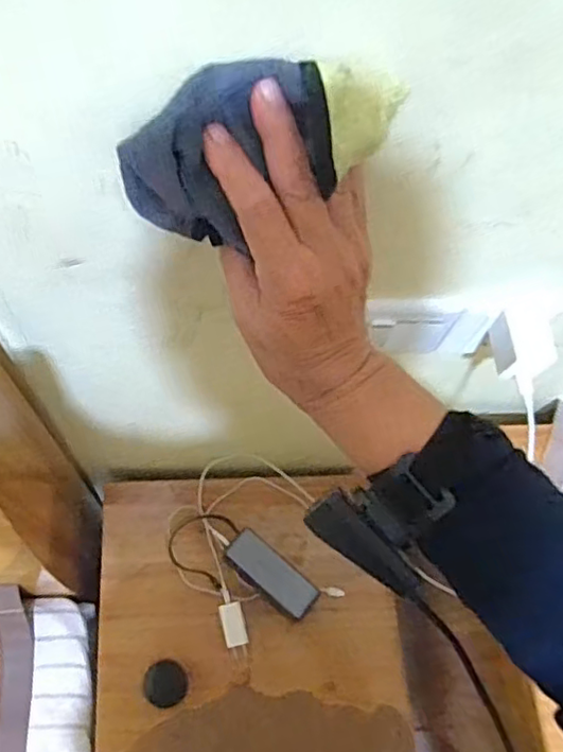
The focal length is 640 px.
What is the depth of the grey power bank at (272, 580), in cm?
84.3
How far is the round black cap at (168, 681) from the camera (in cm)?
81.5
